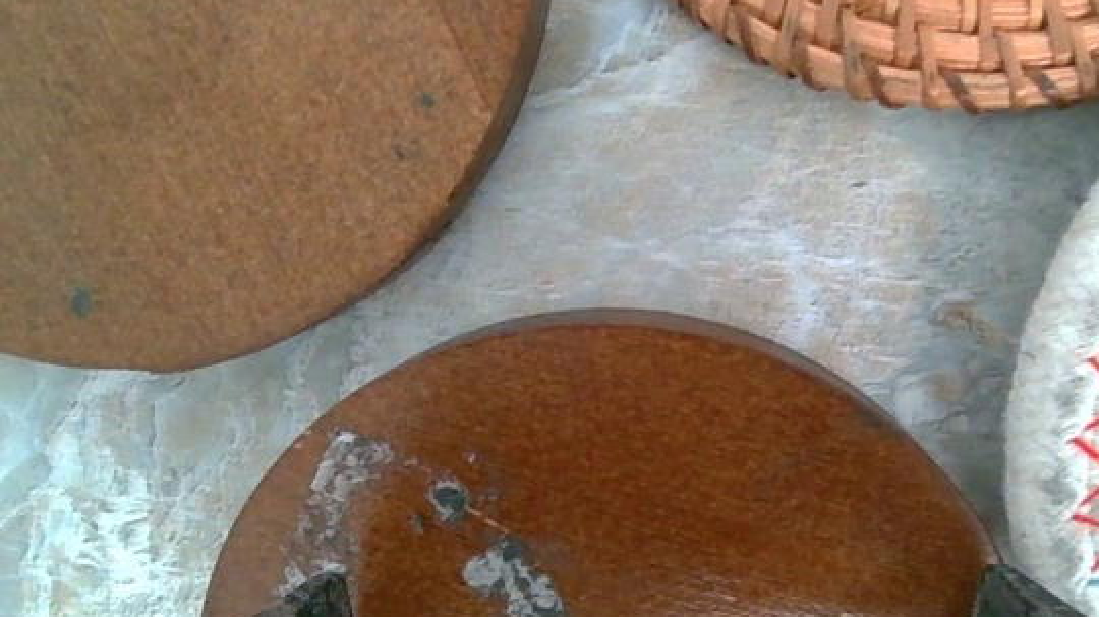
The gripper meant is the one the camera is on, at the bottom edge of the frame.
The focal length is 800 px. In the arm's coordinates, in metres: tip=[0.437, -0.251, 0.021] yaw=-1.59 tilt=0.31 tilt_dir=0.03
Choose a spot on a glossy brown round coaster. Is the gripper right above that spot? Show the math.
Glossy brown round coaster: pixel (631, 520)
Spot straight below the gripper: (660, 605)
Error right in the image: about -0.004 m
Error up in the image: about 0.011 m
Image right, in the arm's axes = (cos(yaw), sin(yaw)) = (cos(-1.59), sin(-1.59)) = (-0.019, -1.000)
Image up, in the arm's axes = (-sin(yaw), cos(yaw)) = (1.000, -0.019)
Move = error right * image right + error up * image up = -0.004 * (-0.019, -1.000) + 0.011 * (1.000, -0.019) = (0.011, 0.004) m
Goal = tip + move = (0.437, -0.251) + (0.011, 0.004) = (0.448, -0.247) m
Distance to move = sqrt(0.011^2 + 0.004^2) = 0.012 m
Lined up (within 0.02 m)? 0.012 < 0.02, so yes
